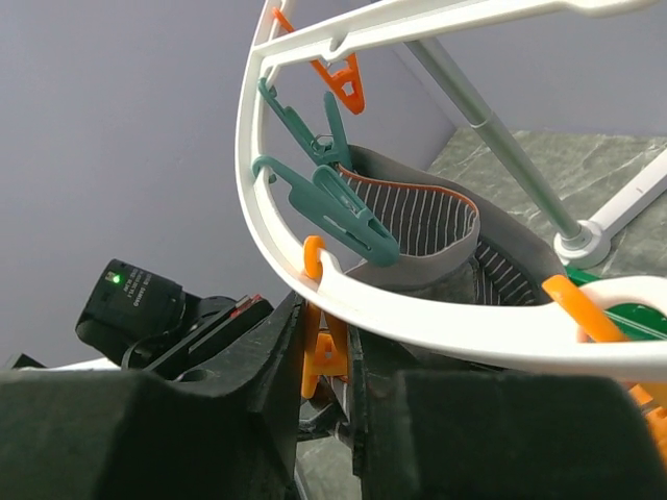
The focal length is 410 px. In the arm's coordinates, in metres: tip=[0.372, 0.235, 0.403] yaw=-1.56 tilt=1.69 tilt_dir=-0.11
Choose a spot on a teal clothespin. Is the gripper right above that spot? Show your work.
Teal clothespin: pixel (331, 198)
Spot straight below the gripper: (326, 298)
Offset right in the image ≈ 0.011 m
Offset up in the image ≈ 0.043 m
Image right, in the arm's axes = (cos(yaw), sin(yaw)) = (cos(-1.56), sin(-1.56)) = (0.011, -1.000)
Image up, in the arm's axes = (-sin(yaw), cos(yaw)) = (1.000, 0.011)
Move = offset right × image right + offset up × image up = 0.011 × (0.011, -1.000) + 0.043 × (1.000, 0.011) = (0.043, -0.011) m
New position = tip + move = (0.372, 0.235) + (0.043, -0.011) = (0.415, 0.224) m
Distance to move = √(0.043² + (-0.011)²) = 0.044 m
Lined up (within 0.02 m)? 0.044 ≥ 0.02, so no
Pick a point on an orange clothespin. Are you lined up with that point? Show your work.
Orange clothespin: pixel (323, 349)
Spot straight below the gripper: (326, 298)
Offset right in the image ≈ -0.003 m
Offset up in the image ≈ -0.019 m
Image right, in the arm's axes = (cos(yaw), sin(yaw)) = (cos(-1.56), sin(-1.56)) = (0.011, -1.000)
Image up, in the arm's axes = (-sin(yaw), cos(yaw)) = (1.000, 0.011)
Move = offset right × image right + offset up × image up = -0.003 × (0.011, -1.000) + (-0.019) × (1.000, 0.011) = (-0.019, 0.003) m
New position = tip + move = (0.372, 0.235) + (-0.019, 0.003) = (0.353, 0.238) m
Distance to move = √((-0.019)² + 0.003²) = 0.019 m
Lined up (within 0.02 m)? 0.019 < 0.02, so yes
